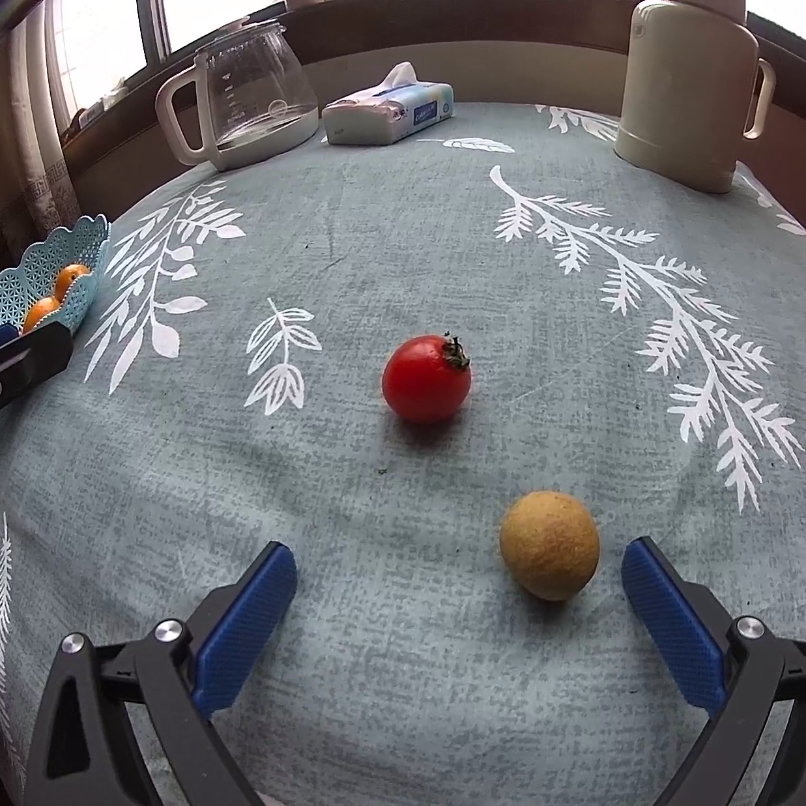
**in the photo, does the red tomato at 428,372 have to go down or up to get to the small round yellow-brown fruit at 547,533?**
down

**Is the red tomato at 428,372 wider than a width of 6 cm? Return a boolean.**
false

